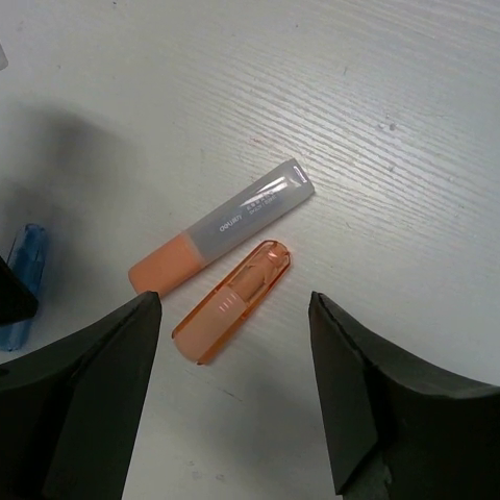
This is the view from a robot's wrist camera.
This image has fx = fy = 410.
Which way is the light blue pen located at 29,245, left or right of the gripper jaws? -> Left
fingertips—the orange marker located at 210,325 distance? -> 8.6 cm
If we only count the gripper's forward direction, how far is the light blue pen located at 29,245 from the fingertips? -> 8.8 cm
